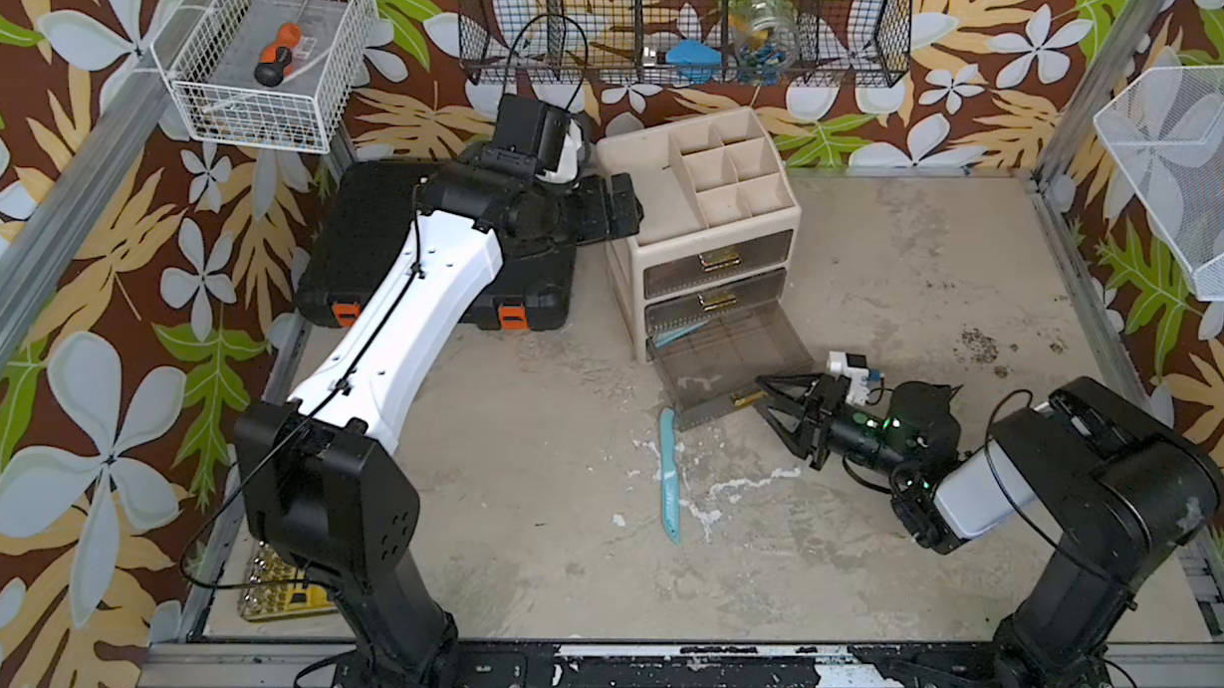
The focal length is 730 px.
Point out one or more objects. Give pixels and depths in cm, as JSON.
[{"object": "blue fruit knife", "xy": [669, 450], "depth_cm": 92.0}, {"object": "blue item in basket", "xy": [693, 58], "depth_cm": 96.9}]
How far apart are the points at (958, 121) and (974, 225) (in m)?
0.17
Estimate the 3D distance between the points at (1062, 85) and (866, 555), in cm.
77.2
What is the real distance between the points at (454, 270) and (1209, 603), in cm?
92.4
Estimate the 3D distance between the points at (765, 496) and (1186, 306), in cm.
60.2
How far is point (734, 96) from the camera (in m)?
1.16
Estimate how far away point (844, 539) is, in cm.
86.0
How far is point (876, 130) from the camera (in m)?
1.21
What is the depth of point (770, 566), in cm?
84.2
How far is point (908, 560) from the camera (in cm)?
85.0
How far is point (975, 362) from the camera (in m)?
1.01
